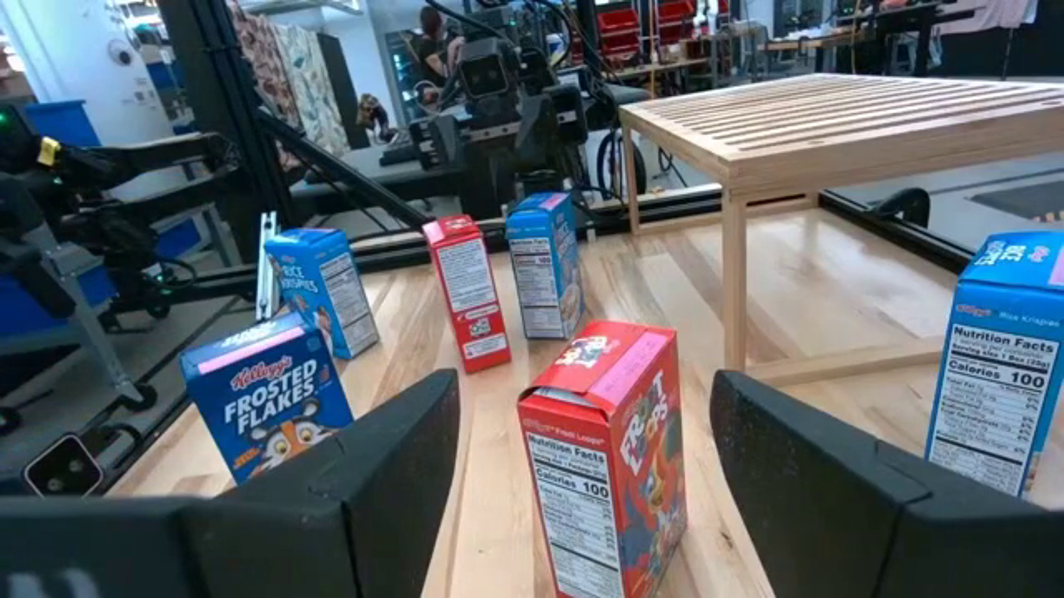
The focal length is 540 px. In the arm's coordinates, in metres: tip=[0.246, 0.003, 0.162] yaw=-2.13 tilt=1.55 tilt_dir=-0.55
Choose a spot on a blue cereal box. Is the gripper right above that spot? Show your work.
Blue cereal box: at (260, 376)
Going straight down, the gripper lands: below the image
Offset right in the image ≈ -0.175 m
Offset up in the image ≈ 0.164 m
Image right, in the arm's axes = (cos(yaw), sin(yaw)) = (cos(-2.13), sin(-2.13)) = (-0.531, -0.848)
Image up, in the arm's axes = (-sin(yaw), cos(yaw)) = (0.848, -0.531)
Move = offset right · image right + offset up · image up = -0.175 · (-0.531, -0.848) + 0.164 · (0.848, -0.531) = (0.232, 0.061) m
New position = tip + move = (0.246, 0.003) + (0.232, 0.061) = (0.478, 0.064) m
Distance to move = √(0.232² + 0.061²) = 0.240 m
Lined up (within 0.02 m)? 0.240 ≥ 0.02, so no
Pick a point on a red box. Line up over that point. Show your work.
Red box: at (600, 404)
Going straight down, the gripper lands: below the image
Offset right in the image ≈ 0.005 m
Offset up in the image ≈ 0.075 m
Image right, in the arm's axes = (cos(yaw), sin(yaw)) = (cos(-2.13), sin(-2.13)) = (-0.531, -0.848)
Image up, in the arm's axes = (-sin(yaw), cos(yaw)) = (0.848, -0.531)
Move = offset right · image right + offset up · image up = 0.005 · (-0.531, -0.848) + 0.075 · (0.848, -0.531) = (0.061, -0.044) m
New position = tip + move = (0.246, 0.003) + (0.061, -0.044) = (0.307, -0.041) m
Distance to move = √(0.061² + (-0.044)²) = 0.075 m
Already lined up (within 0.02 m)? 0.075 ≥ 0.02, so no
